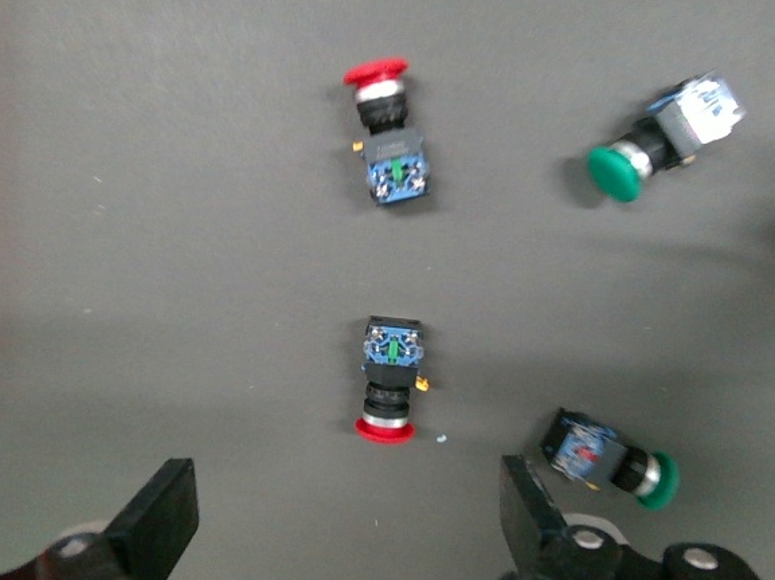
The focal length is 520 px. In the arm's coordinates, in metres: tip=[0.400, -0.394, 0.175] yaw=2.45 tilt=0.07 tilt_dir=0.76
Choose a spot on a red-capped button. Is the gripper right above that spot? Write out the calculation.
Red-capped button: pixel (371, 73)
Going straight down, the gripper lands at: (368, 355)
Error right in the image ~ 0.007 m
Error up in the image ~ 0.163 m
Image right, in the arm's axes = (cos(yaw), sin(yaw)) = (cos(2.45), sin(2.45)) = (-0.770, 0.638)
Image up, in the arm's axes = (-sin(yaw), cos(yaw)) = (-0.638, -0.770)
Move = error right * image right + error up * image up = 0.007 * (-0.770, 0.638) + 0.163 * (-0.638, -0.770) = (-0.109, -0.121) m
Goal = tip + move = (0.400, -0.394) + (-0.109, -0.121) = (0.291, -0.515) m
Length of the move = sqrt((-0.109)**2 + (-0.121)**2) = 0.163 m
Lined up (within 0.02 m)? 0.163 >= 0.02, so no
